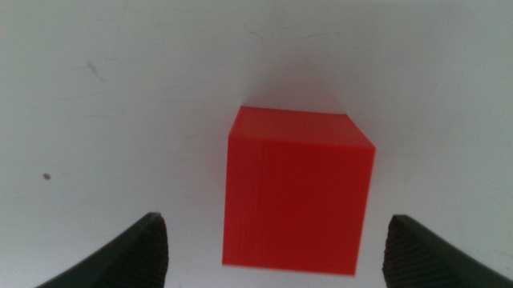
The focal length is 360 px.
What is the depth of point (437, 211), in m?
0.17
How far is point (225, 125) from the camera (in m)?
0.17
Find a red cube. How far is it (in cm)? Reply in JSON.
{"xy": [301, 152], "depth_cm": 11.7}
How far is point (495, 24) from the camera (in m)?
0.15
